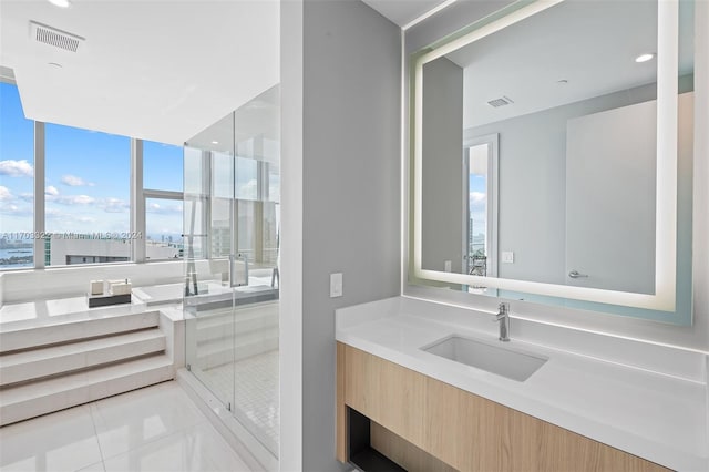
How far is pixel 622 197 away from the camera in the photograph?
1.27 metres

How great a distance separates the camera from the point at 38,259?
459 cm

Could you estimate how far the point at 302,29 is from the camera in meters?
1.50

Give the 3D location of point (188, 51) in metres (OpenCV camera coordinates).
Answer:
(-1.01, -1.13, 2.09)

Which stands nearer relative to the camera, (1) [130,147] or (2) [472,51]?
(2) [472,51]

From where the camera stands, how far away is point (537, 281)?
4.89 feet

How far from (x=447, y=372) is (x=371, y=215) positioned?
0.88 meters

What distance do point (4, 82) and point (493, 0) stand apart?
5845mm

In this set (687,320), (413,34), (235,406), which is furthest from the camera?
(235,406)

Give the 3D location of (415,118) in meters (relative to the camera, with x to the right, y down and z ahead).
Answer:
(0.35, -0.66, 1.93)

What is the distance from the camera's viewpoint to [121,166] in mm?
5348

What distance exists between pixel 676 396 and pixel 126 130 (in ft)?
14.6

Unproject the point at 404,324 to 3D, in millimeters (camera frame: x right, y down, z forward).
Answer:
(263, 459, 1788)

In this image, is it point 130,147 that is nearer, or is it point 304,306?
point 304,306

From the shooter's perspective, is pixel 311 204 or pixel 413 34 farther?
pixel 413 34

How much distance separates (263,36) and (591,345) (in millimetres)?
2186

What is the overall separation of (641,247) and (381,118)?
1.29 meters

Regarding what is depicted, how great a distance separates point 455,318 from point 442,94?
1186 mm

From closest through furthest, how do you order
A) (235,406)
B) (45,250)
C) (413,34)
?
(413,34) < (235,406) < (45,250)

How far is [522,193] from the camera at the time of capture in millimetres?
1587

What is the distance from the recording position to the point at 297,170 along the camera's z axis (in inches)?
60.7

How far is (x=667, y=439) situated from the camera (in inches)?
32.7

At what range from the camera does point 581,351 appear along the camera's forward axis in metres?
1.33
